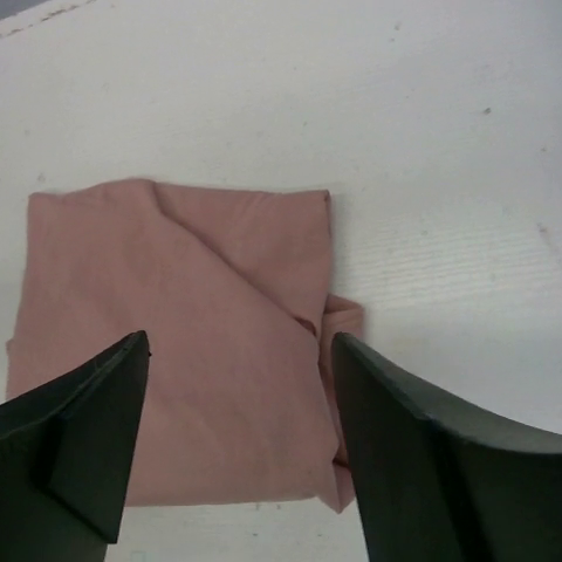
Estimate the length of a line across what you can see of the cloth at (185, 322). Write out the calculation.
Physical size ≈ 22.7 cm
Edges: (176, 503), (192, 188)
Size in pixels = √((192 - 176)² + (503 - 188)²) = 315 px
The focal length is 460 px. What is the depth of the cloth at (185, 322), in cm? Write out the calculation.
Depth = focal length × physical size / size in pixels = 460 × 22.7 / 315 = 33.1 cm
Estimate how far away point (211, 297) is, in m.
0.316
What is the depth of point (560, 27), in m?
0.274
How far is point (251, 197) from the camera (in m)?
0.316
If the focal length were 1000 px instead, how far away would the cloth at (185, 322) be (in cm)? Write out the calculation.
Depth = focal length × physical size / size in pixels = 1000 × 22.7 / 315 = 72.1 cm
